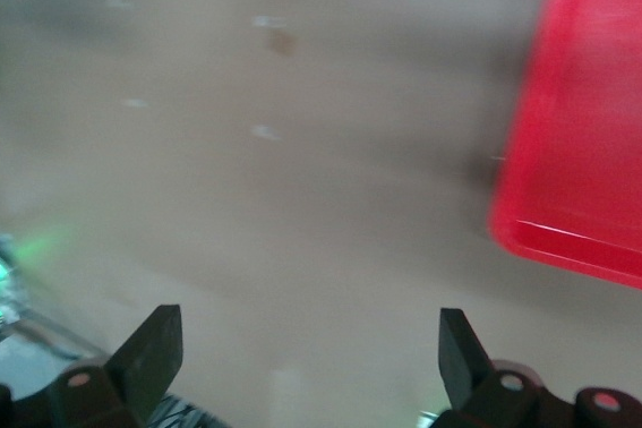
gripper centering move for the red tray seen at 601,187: right by 25.9 centimeters; up by 0.2 centimeters
